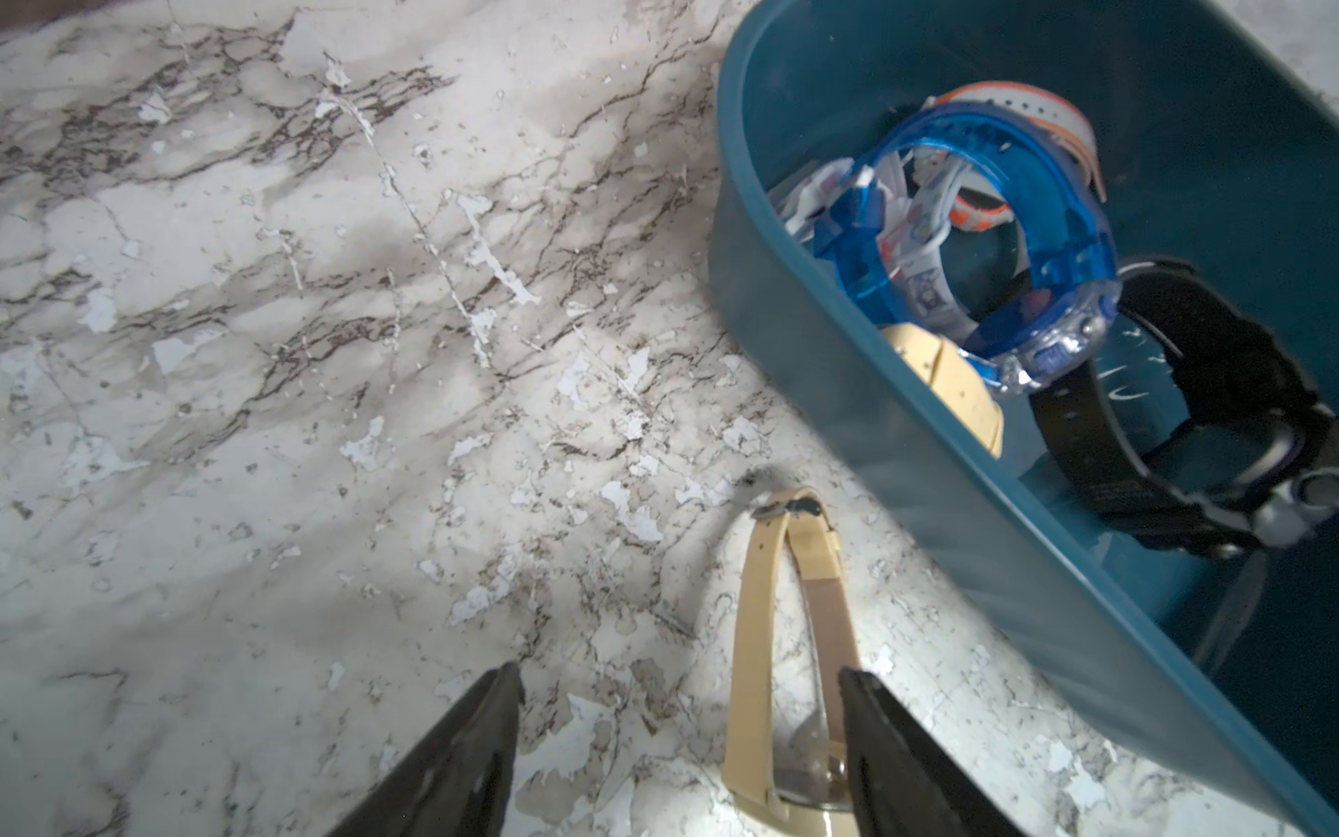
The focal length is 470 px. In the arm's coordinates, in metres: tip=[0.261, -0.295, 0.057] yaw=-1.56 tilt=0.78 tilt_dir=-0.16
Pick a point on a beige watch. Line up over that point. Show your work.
Beige watch: at (753, 651)
Where the gripper would land: (652, 657)
Gap right in the picture ≈ 0.023 m
Gap up in the picture ≈ 0.004 m
Picture right, in the arm's axes = (cos(yaw), sin(yaw)) = (cos(-1.56), sin(-1.56)) = (0.011, -1.000)
Picture up, in the arm's axes = (-sin(yaw), cos(yaw)) = (1.000, 0.011)
Move = gap right · picture right + gap up · picture up = 0.023 · (0.011, -1.000) + 0.004 · (1.000, 0.011) = (0.004, -0.023) m
Goal = tip + move = (0.261, -0.295) + (0.004, -0.023) = (0.265, -0.318) m
Distance to move = √(0.004² + (-0.023)²) = 0.023 m
Lined up before the move (within 0.02 m)? 0.023 ≥ 0.02, so no
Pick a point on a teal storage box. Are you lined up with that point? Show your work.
Teal storage box: at (906, 448)
Where the gripper would land: (652, 657)
Gap right in the picture ≈ 0.054 m
Gap up in the picture ≈ 0.047 m
Picture right, in the arm's axes = (cos(yaw), sin(yaw)) = (cos(-1.56), sin(-1.56)) = (0.011, -1.000)
Picture up, in the arm's axes = (-sin(yaw), cos(yaw)) = (1.000, 0.011)
Move = gap right · picture right + gap up · picture up = 0.054 · (0.011, -1.000) + 0.047 · (1.000, 0.011) = (0.048, -0.053) m
Goal = tip + move = (0.261, -0.295) + (0.048, -0.053) = (0.309, -0.348) m
Distance to move = √(0.048² + (-0.053)²) = 0.072 m
Lined up (within 0.02 m)? 0.072 ≥ 0.02, so no
